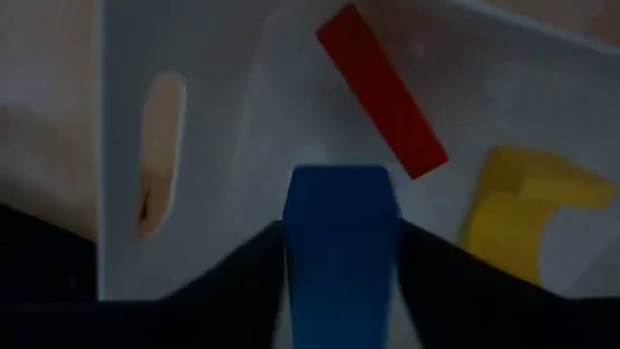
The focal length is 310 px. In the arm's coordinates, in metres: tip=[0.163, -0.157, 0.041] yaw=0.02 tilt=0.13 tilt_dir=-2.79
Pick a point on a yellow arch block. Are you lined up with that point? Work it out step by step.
Yellow arch block: pixel (535, 182)
Going straight down, the gripper lands at: (341, 232)
Offset right in the image: about 0.077 m
Offset up in the image: about 0.007 m
Image right, in the arm's axes = (cos(yaw), sin(yaw)) = (cos(0.02), sin(0.02)) = (1.000, 0.020)
Image up, in the arm's axes = (-sin(yaw), cos(yaw)) = (-0.020, 1.000)
Move = offset right * image right + offset up * image up = 0.077 * (1.000, 0.020) + 0.007 * (-0.020, 1.000) = (0.077, 0.009) m
New position = tip + move = (0.163, -0.157) + (0.077, 0.009) = (0.240, -0.148) m
Distance to move = sqrt(0.077^2 + 0.009^2) = 0.078 m
Lined up (within 0.02 m)? 0.078 >= 0.02, so no
